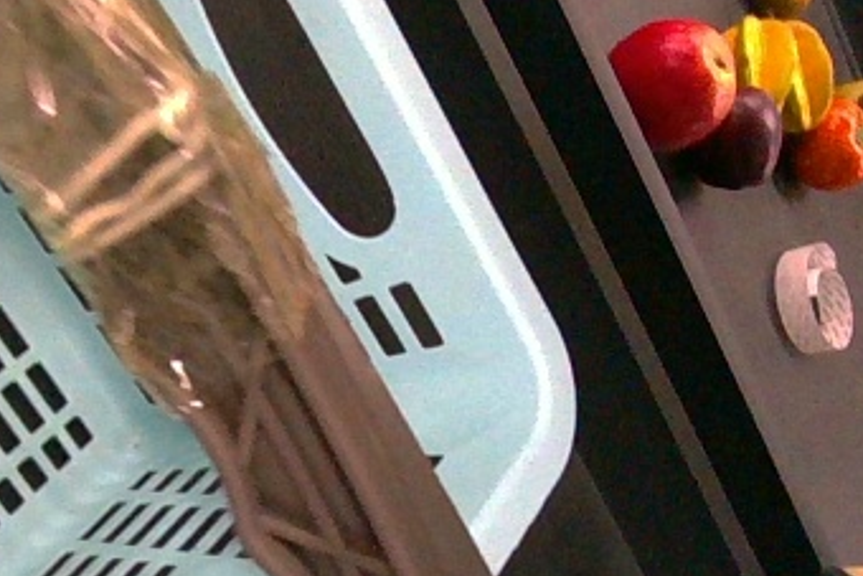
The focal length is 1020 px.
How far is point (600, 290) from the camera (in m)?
0.60
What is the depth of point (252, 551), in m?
0.09
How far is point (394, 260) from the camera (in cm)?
32.6
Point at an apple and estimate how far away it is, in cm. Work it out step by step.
Location: (673, 64)
Edge pixels: (654, 21), (707, 136)
Size in pixels = √((707 - 654)² + (136 - 21)²) = 127 px
Physical size ≈ 9.6 cm
Distance from the camera = focal length × physical size / size in pixels = 1020 × 9.6 / 127 = 77.1 cm
